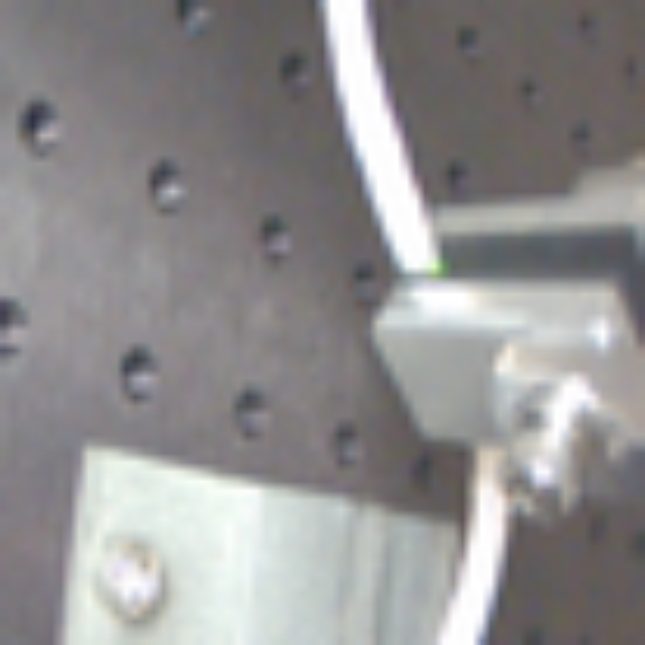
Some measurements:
Prompt: How far away from the viewer does the surface at (444, 565) sit? In centimeters, please. Return JSON.
Response: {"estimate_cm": 17.1}

Prompt: Distance of the surface at (107, 191) from the lens? In centimeters, please. Return JSON.
Response: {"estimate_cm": 15.6}

Prompt: For this image, is the camera closer to the surface at (322, 490) or not, when compared with the surface at (42, 556)? Return JSON.
Response: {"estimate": false}

Prompt: Range to the surface at (154, 247)? In centimeters, please. Return JSON.
Response: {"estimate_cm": 16.2}

Prompt: Can you measure the surface at (42, 556) to the surface at (444, 565)? In centimeters, please. Return JSON.
Response: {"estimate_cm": 6.9}

Prompt: Guess how far the surface at (584, 565) is from the lens. In centimeters, please. Return JSON.
Response: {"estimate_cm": 25.2}

Prompt: Camera distance of the surface at (219, 172)? In centimeters, please. Return JSON.
Response: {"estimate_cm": 17.2}

Prompt: The surface at (322, 490) from the surface at (584, 565), distance? In centimeters, please. Return JSON.
Response: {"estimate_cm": 9.7}

